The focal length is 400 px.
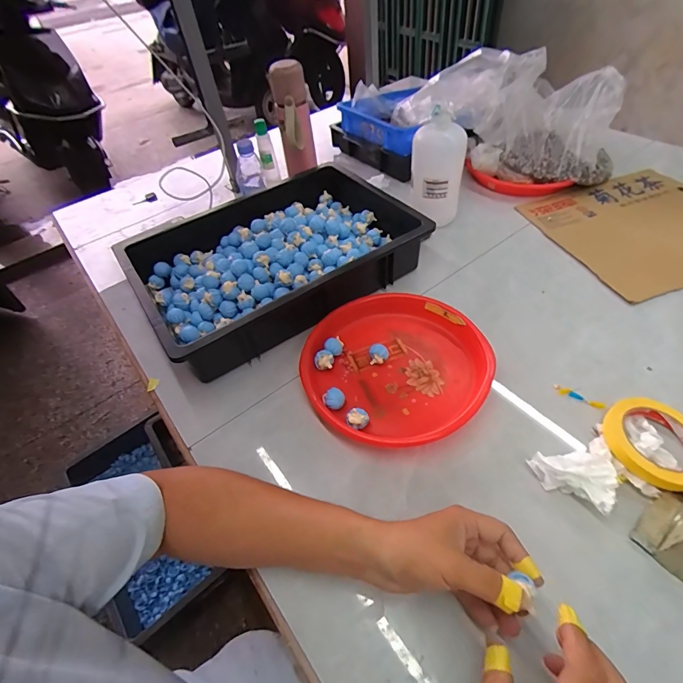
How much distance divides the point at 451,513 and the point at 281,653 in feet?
1.038

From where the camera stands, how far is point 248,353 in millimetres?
600

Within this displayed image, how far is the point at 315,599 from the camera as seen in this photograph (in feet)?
1.296

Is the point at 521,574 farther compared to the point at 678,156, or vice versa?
the point at 678,156

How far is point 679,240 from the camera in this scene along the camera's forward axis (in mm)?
689

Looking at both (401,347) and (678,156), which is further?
(678,156)

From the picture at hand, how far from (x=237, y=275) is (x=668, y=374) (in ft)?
2.034

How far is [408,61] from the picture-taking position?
222.6 centimetres

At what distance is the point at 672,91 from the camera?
1625 millimetres

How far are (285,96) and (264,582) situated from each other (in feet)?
2.461

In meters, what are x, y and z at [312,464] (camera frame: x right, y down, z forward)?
(-0.037, 0.156, 0.505)

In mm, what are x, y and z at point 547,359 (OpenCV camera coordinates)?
(286, 25, 555)

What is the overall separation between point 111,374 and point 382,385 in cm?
135.6

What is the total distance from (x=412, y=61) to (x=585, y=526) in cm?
250.8

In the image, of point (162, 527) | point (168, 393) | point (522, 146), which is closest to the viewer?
point (162, 527)

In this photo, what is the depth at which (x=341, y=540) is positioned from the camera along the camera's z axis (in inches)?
14.20

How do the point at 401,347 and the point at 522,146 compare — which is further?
the point at 522,146

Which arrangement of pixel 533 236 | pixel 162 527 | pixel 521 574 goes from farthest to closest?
pixel 533 236 → pixel 162 527 → pixel 521 574

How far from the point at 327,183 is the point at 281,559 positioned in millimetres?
666

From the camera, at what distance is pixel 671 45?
60.86 inches

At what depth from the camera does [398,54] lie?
7.294 ft

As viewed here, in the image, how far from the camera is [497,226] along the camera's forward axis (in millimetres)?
762

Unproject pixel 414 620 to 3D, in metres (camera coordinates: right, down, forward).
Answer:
(0.068, 0.260, 0.373)
